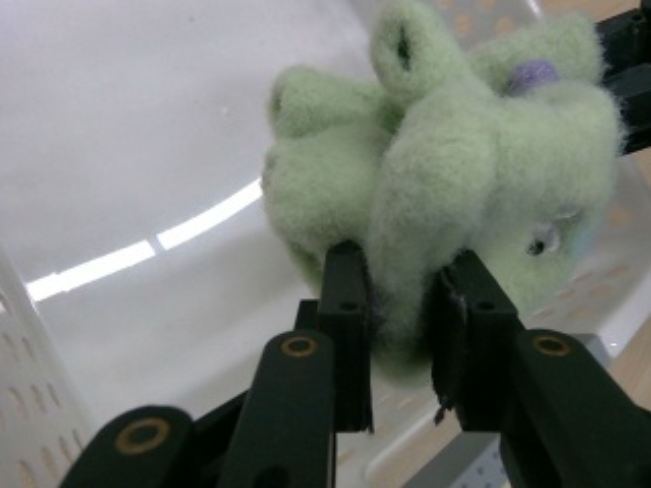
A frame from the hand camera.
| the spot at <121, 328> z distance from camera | 16.3 cm |
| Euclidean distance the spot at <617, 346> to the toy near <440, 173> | 10.5 cm |
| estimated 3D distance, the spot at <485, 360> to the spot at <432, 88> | 5.3 cm |
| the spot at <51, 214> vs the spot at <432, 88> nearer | the spot at <432, 88> |
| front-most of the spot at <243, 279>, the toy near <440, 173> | the toy near <440, 173> |
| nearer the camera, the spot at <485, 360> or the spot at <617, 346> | the spot at <485, 360> |
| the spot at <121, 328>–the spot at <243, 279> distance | 4.7 cm |
